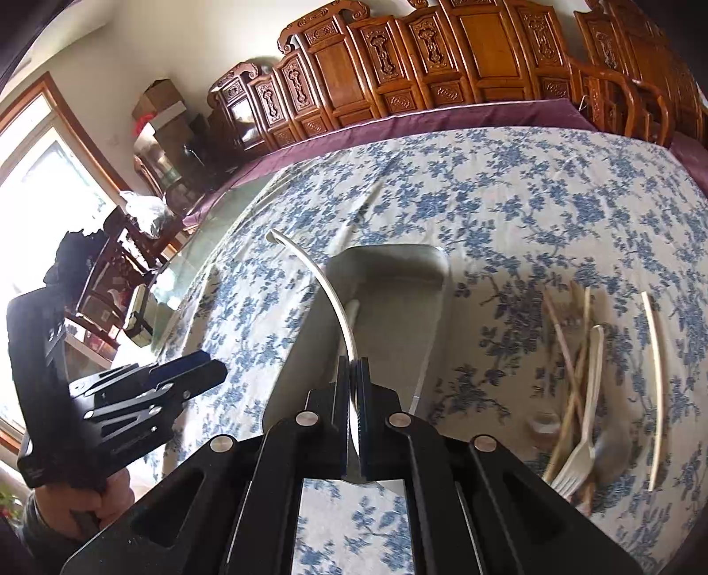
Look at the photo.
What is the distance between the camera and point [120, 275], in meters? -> about 0.914 m
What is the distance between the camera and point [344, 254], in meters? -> about 0.285 m
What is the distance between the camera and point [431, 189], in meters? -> about 0.380 m
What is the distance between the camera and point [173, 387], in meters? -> about 0.137 m
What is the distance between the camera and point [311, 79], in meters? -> about 1.028 m
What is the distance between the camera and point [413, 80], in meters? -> about 0.865 m
